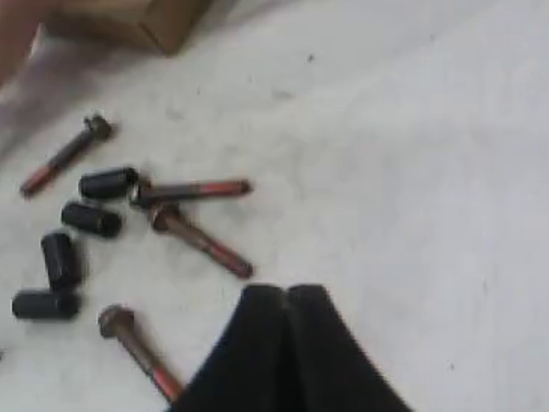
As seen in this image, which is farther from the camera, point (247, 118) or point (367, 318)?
point (247, 118)

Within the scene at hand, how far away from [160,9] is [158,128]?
0.251 ft

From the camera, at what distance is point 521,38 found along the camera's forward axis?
37.7cm

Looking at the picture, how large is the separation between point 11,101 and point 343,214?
11.00 inches

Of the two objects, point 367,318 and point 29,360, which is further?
point 29,360

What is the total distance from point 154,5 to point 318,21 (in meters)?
0.105

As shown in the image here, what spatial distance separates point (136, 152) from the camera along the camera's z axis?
45.5 cm

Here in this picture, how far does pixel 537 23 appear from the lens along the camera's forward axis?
376 millimetres

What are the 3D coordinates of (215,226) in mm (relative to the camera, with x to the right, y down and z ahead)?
(-32, 11, 406)

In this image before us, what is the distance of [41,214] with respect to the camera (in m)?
0.465

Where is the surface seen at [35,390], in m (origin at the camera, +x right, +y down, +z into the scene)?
(-0.128, 0.097, 0.411)

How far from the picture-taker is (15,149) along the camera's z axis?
0.501 meters

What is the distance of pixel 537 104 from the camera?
35.7 cm

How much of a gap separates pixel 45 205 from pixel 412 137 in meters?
0.235

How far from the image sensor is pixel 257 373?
0.090m

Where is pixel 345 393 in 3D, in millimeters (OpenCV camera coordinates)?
(8, 21, 86)

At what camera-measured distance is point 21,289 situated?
0.445 metres

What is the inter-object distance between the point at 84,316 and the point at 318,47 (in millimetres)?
202

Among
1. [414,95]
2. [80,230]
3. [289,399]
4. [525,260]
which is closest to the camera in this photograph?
[289,399]

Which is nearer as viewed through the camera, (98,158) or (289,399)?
(289,399)

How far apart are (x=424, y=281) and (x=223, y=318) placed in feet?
0.342

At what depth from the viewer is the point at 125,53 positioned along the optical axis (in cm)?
49.8

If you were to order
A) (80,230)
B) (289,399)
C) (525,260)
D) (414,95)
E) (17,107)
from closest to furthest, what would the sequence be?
(289,399), (525,260), (414,95), (80,230), (17,107)
